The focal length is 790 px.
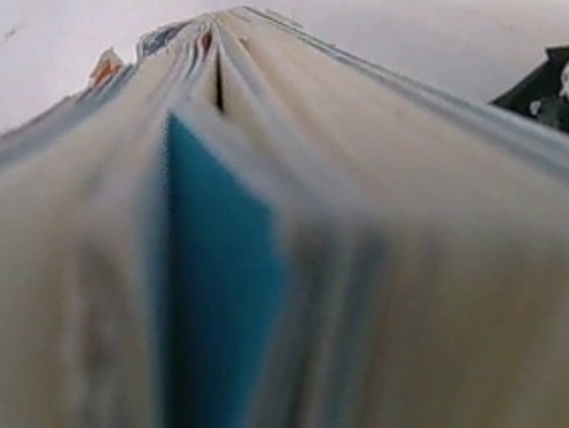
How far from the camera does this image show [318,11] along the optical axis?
1.932 ft

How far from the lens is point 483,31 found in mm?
649

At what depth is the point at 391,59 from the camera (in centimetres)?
59.6

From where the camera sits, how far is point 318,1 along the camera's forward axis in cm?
59.4

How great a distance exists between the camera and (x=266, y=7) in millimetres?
570

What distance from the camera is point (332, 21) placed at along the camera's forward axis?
0.590 m

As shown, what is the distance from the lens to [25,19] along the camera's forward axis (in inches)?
19.22

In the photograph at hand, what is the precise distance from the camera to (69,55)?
1.603 ft

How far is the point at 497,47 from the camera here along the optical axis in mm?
647
